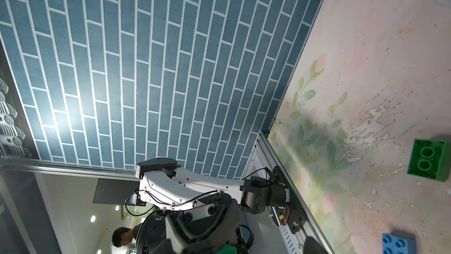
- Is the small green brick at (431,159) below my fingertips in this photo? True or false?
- false
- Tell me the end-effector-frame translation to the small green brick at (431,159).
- 25.4 cm to the right, 3.0 cm down, 13.4 cm forward
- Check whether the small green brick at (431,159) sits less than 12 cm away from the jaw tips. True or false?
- false
